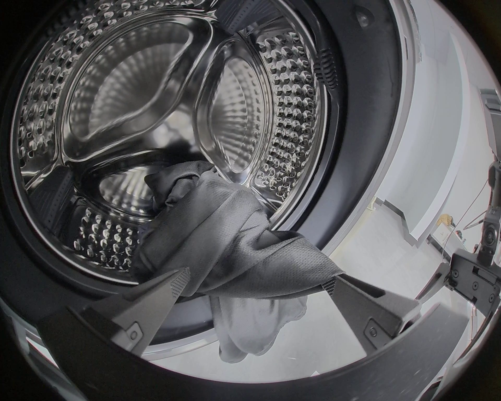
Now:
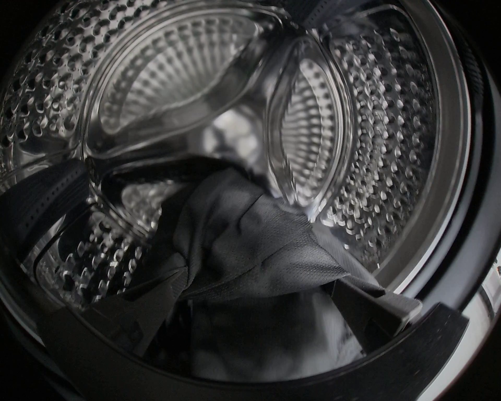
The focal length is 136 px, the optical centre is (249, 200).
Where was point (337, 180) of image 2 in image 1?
[264, 150]
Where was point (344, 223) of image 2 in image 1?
[268, 182]
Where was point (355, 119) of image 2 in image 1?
[274, 101]
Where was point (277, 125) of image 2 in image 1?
[205, 118]
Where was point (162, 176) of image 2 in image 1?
[127, 168]
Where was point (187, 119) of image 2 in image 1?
[141, 123]
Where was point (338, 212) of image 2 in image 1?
[265, 174]
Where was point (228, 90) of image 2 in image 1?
[168, 97]
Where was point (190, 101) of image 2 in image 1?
[141, 108]
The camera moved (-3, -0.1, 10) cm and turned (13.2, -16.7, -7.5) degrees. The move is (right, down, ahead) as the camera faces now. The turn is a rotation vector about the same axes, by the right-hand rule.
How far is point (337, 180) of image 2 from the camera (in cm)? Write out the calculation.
Match in image 1: (264, 150)
Lens distortion: too large to triangulate
Estimated depth ≈ 26.6 cm
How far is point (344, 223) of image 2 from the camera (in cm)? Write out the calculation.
Match in image 1: (268, 182)
Lens distortion: too large to triangulate
Estimated depth ≈ 24.5 cm
